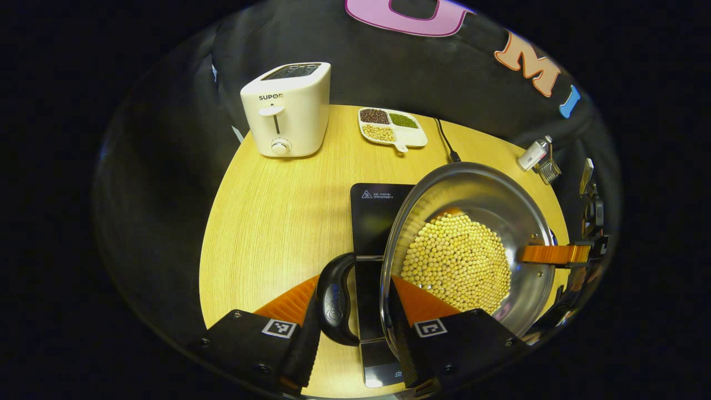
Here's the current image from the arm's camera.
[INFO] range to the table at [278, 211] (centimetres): 24.5
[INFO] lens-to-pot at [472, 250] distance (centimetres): 18.5
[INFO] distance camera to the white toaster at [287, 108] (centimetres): 20.8
